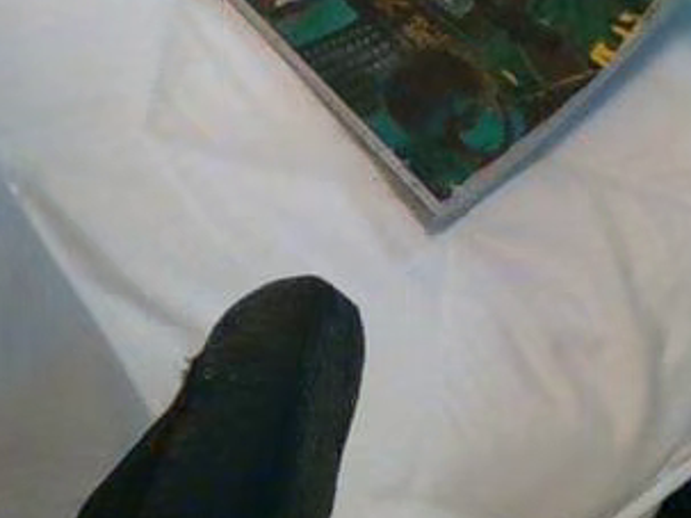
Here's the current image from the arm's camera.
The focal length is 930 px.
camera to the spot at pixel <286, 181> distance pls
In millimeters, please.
Close to 286 mm.
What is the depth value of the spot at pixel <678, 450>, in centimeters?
32.2 cm.
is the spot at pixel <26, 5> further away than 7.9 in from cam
yes
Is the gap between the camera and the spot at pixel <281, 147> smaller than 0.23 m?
no
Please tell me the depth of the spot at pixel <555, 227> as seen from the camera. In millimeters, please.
I'd say 289 mm.
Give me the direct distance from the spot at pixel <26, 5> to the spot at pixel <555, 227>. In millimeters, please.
Somewhere around 183 mm.
